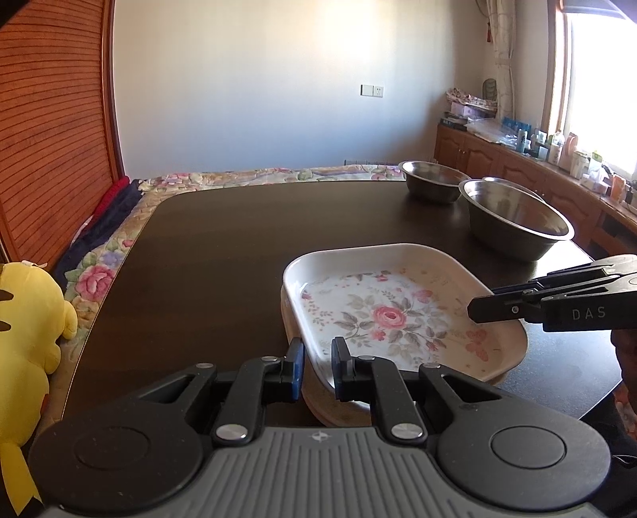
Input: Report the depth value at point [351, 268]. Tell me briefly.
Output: Close to 0.24 m.
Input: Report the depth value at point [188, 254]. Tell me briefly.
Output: Close to 0.31 m.
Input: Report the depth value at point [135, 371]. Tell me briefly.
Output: Close to 0.18 m.
